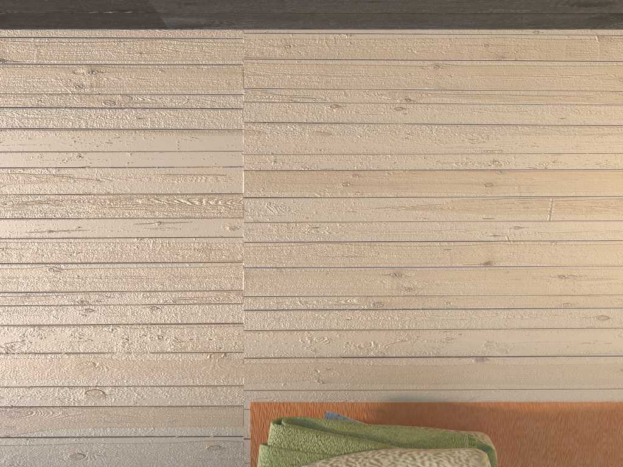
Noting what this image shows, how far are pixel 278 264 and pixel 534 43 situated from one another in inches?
22.4

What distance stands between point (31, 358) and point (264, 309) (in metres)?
0.40

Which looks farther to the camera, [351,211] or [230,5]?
[351,211]

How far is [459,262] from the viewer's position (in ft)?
2.99

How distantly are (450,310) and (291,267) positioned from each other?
28 cm

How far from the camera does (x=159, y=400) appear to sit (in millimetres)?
910

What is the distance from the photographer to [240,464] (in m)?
0.91

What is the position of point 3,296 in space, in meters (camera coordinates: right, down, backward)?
(-0.52, 0.11, -0.91)

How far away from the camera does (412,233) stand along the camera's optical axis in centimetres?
91

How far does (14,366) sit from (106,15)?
599 millimetres

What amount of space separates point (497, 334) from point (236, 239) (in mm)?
470

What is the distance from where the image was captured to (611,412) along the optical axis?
0.91m

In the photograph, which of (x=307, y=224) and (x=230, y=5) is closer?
(x=230, y=5)

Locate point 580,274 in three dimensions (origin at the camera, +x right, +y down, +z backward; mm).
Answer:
(455, 69, -911)

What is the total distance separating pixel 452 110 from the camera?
91 cm

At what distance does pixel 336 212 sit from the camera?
91cm

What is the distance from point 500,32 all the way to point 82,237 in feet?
2.58

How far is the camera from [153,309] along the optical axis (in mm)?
911

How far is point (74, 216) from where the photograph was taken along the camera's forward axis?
2.99 ft

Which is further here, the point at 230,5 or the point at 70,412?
the point at 70,412

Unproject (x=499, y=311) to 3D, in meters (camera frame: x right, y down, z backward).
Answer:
(0.32, 0.13, -0.91)
